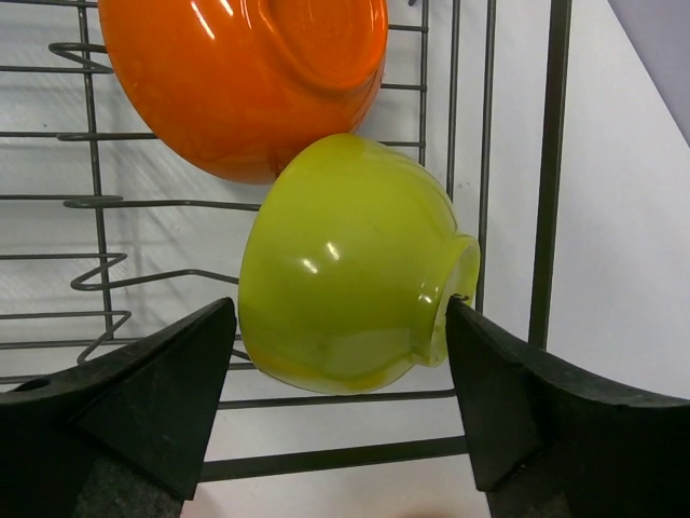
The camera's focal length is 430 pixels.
<question>Camera distance of the dish rack @ (553, 162), in cm? Roughly is fine. Reply in plain English.</question>
<answer>Its depth is about 15 centimetres.</answer>
<question>How far back from the lens is the spot at (171, 400), in cm? Roughly is fine. Reply in plain English.</question>
<answer>Depth: 10 centimetres.</answer>
<question>The orange bowl @ (238, 76) farther than the spot at (182, 396) by, in cm? Roughly is fine. Reply in plain English.</question>
<answer>My estimate is 3 centimetres.</answer>
<question>Tell me the depth offset from the lime green bowl @ (345, 260) to the spot at (623, 239). (Unit: cm) Roughly is fine. Reply in plain English.</question>
<answer>15 centimetres behind.</answer>
<question>How far apart, point to point, are the orange bowl @ (238, 76) and the spot at (182, 396), in cm? Roughly is fine. Reply in plain English.</question>
<answer>About 10 centimetres.</answer>
<question>Looking at this photo, what's the depth of the spot at (7, 267), in cm? Roughly is fine. Reply in plain English.</question>
<answer>Estimated at 23 centimetres.</answer>
<question>So how far away from us is the spot at (110, 119) in this picture, in cm? Roughly is fine. Reply in plain English.</question>
<answer>I'd estimate 23 centimetres.</answer>
